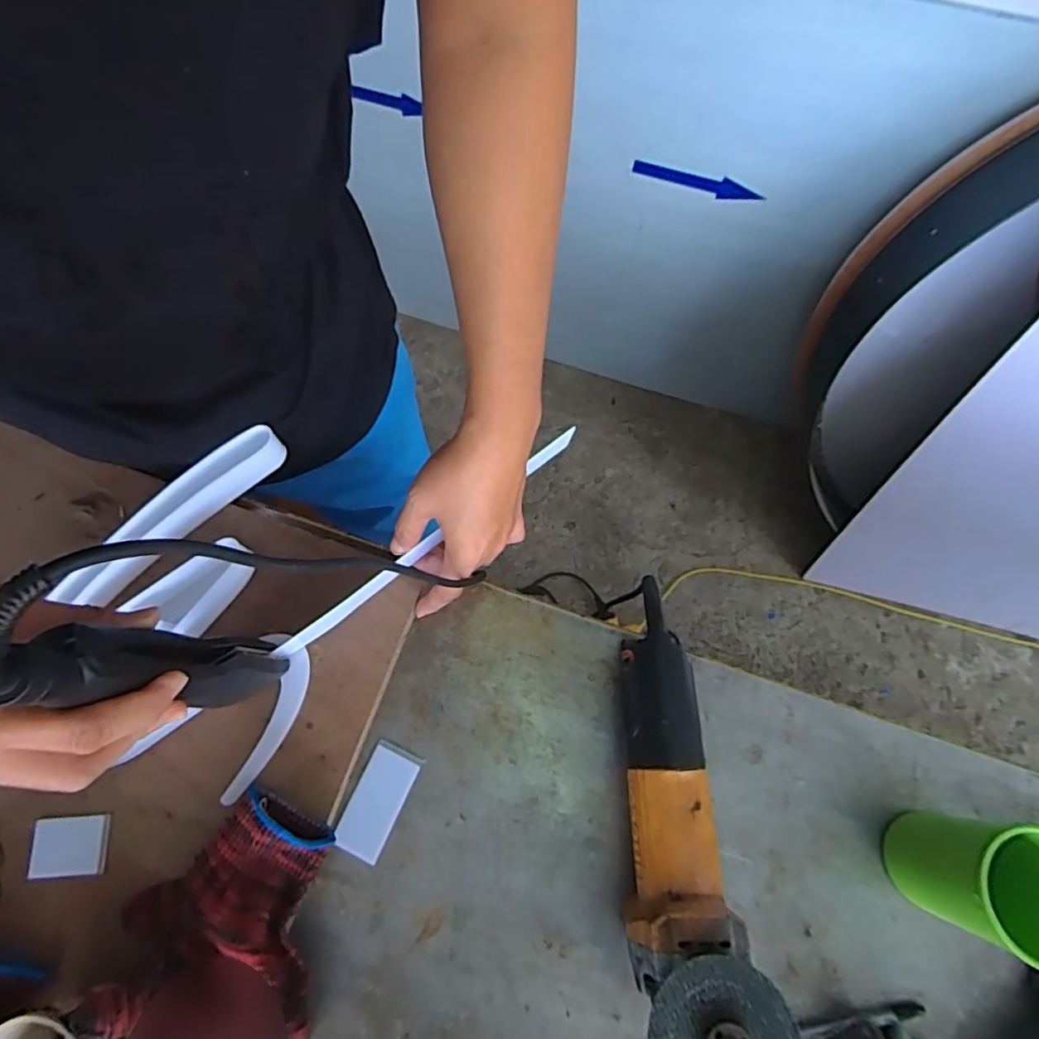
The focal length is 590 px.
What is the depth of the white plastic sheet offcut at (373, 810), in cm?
46.0
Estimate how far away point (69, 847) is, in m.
0.431
